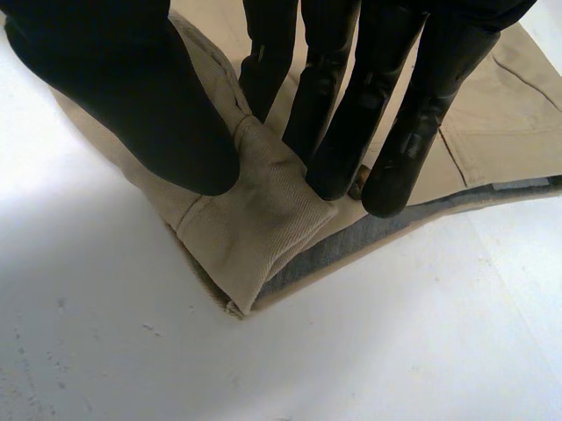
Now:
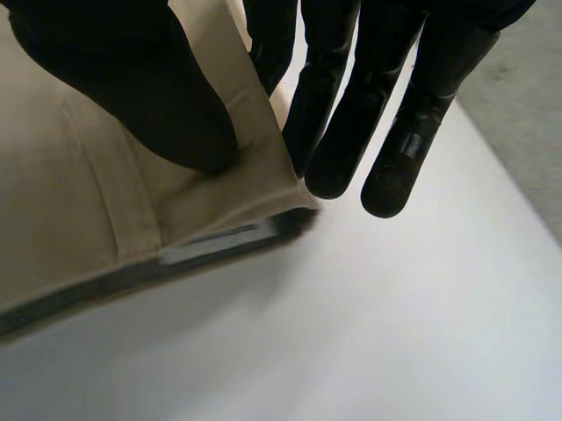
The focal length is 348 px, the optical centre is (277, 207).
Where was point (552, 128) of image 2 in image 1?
out of view
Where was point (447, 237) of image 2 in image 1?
out of view
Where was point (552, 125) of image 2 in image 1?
out of view
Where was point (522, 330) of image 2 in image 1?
out of view
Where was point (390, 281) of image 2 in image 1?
out of view
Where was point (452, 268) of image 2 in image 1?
out of view
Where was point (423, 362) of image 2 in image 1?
out of view
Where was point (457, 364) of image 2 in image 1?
out of view
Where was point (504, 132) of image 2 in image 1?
out of view
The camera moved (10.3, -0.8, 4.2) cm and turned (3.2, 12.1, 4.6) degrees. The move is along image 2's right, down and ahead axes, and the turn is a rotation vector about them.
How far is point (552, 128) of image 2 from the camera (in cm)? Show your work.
In image 1: out of view, so can't triangulate
Estimated depth ~ 51.3 cm
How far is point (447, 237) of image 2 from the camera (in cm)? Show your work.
In image 1: out of view, so can't triangulate
Estimated depth ~ 34.3 cm
